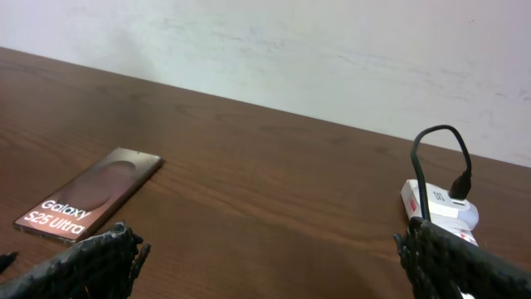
**Question:** Is the fingertip distance to the black plug at pixel (461, 185) shorter than 700 millimetres? Answer in JSON.
**Answer:** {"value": true}

**Question:** Forward distance along the gripper's pointing direction, fingertips to the phone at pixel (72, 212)? Answer in mm. Answer in JSON.
**Answer:** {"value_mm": 155}

**Question:** Give me the side offset to the phone, measured from the fingertips. Answer in mm. Answer in JSON. Use signs: + is left.
**Answer:** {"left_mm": 202}

